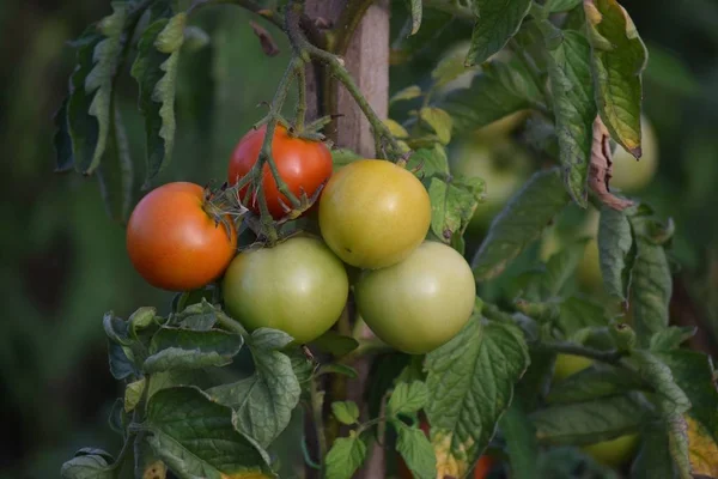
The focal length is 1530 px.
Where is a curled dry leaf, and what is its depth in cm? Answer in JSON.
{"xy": [603, 168], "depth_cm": 80.7}
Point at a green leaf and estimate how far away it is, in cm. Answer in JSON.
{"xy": [573, 109], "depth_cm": 76.8}
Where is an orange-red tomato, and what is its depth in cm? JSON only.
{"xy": [177, 238], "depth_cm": 74.4}
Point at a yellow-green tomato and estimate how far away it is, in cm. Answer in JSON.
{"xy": [287, 287], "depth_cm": 74.0}
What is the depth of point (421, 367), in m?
0.827
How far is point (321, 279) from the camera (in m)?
0.748
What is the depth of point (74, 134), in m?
0.857
